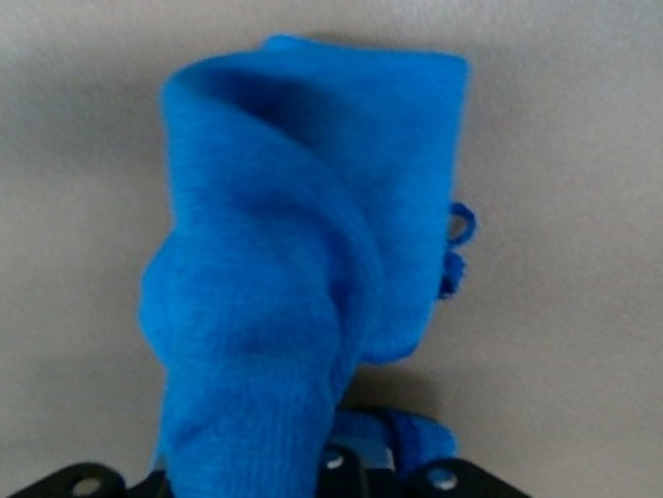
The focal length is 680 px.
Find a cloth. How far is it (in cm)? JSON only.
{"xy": [294, 272], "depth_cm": 11.4}
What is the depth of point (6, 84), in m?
0.145
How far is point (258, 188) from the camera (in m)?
0.120
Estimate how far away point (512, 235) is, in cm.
14.6
